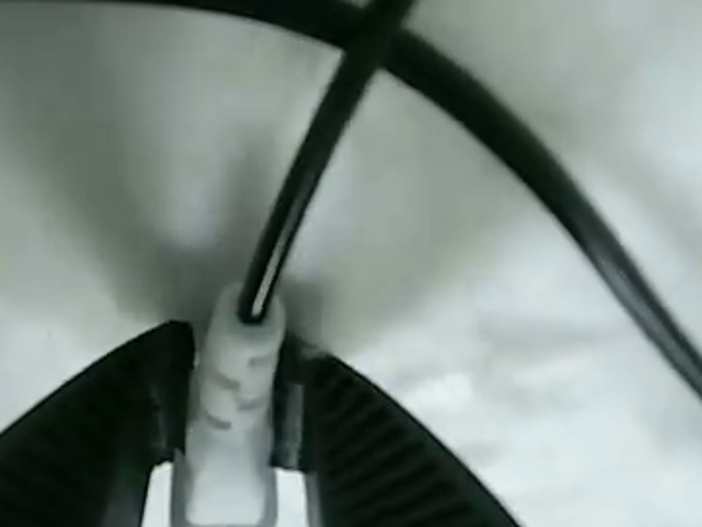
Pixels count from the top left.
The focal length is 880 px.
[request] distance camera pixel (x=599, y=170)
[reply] 97 millimeters
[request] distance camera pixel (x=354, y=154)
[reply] 100 millimeters
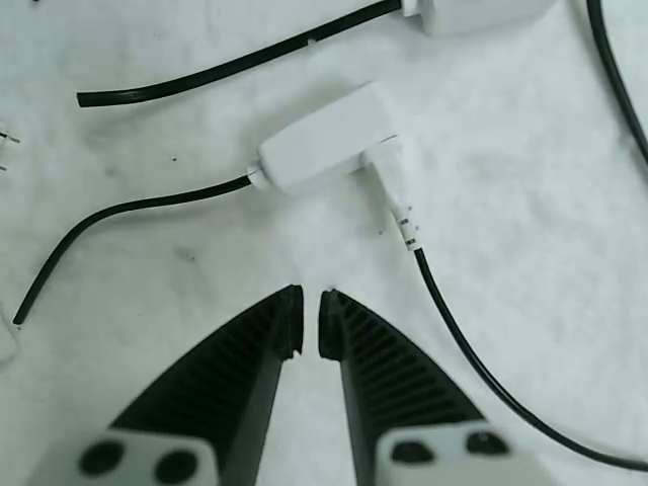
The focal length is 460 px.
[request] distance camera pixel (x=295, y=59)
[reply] 186 millimeters
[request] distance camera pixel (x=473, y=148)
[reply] 179 millimeters
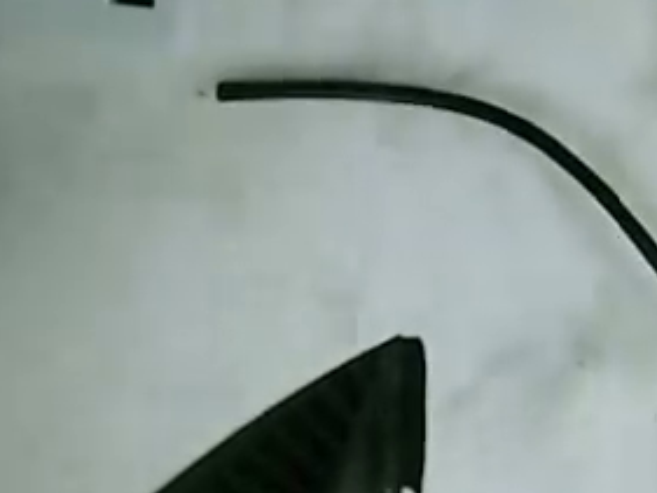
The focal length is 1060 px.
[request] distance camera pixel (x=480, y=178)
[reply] 201 millimeters
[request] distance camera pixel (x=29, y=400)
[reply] 212 millimeters
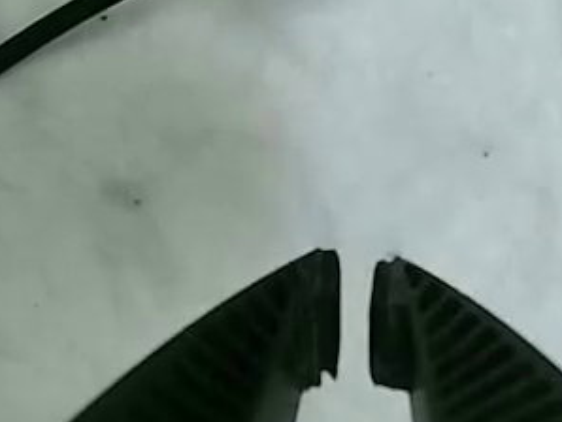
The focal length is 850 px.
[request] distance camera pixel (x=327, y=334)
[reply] 130 millimeters
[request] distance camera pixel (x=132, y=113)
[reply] 198 millimeters
